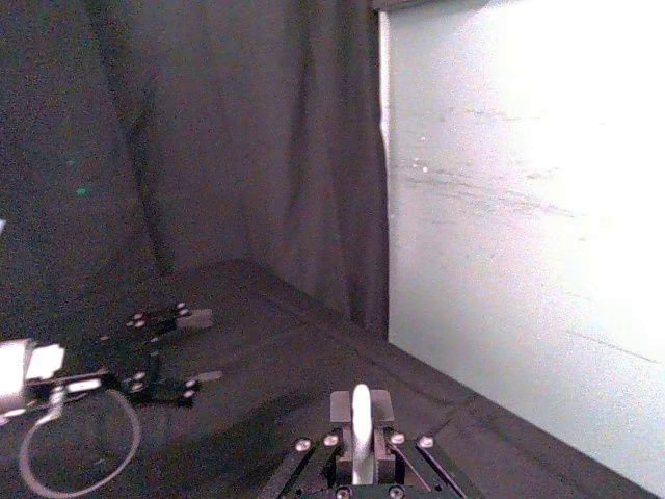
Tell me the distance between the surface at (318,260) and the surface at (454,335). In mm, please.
Just about 341 millimetres.

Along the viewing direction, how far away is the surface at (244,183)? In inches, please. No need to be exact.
It's about 34 inches away.

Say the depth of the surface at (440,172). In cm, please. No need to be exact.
Close to 80 centimetres.

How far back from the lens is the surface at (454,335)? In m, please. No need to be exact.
Somewhere near 0.87 metres.

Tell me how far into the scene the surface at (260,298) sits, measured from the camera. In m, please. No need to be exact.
0.71 metres or so.

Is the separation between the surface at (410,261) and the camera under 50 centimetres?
no

